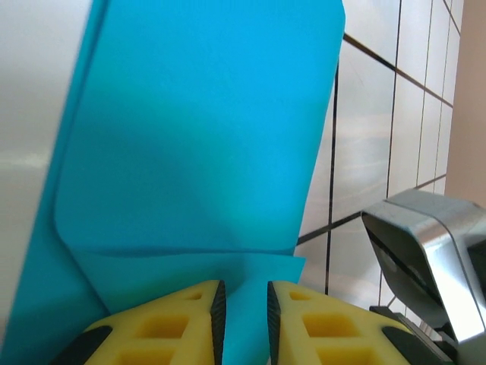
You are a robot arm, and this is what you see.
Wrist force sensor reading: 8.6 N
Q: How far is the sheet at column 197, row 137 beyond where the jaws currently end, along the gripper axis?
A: 1.5 centimetres
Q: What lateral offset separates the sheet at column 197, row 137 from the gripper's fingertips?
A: 1.4 centimetres to the left
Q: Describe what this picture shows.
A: A yellow and black gripper is held over flat blue material on a pale surface, beside white tiles and a silver metal object.
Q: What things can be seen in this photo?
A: There are blue sheet-like pieces, yellow and black gripper fingers, a silver and black metal object, and white tiles with dark grout lines.
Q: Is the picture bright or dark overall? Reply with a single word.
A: Bright
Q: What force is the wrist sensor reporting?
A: The wrist sensor is reporting 8.6 N.
